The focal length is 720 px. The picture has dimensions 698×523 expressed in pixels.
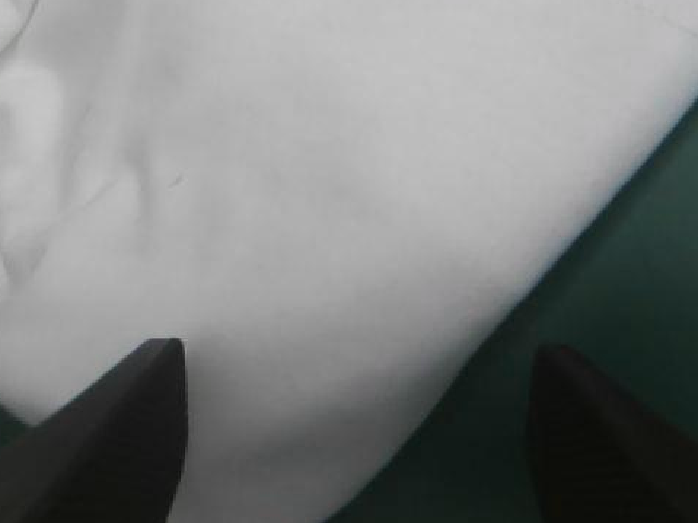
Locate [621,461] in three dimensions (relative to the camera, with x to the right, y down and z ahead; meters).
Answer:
(0.033, 0.024, 0.089)

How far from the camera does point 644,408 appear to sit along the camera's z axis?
0.099 meters

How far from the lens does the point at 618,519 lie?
0.090m

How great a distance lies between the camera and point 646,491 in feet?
0.271

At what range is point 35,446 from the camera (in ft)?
0.284

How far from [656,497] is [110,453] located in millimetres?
63

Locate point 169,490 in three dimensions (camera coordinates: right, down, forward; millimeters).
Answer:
(-28, 36, 117)

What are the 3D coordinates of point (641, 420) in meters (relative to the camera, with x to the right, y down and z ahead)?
(0.038, 0.020, 0.095)

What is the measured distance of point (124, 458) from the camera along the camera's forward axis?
3.78 inches

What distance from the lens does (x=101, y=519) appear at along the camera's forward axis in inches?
3.53

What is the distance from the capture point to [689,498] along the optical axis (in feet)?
0.256

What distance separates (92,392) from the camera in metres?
0.100

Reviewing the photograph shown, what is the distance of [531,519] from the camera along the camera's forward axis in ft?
0.506
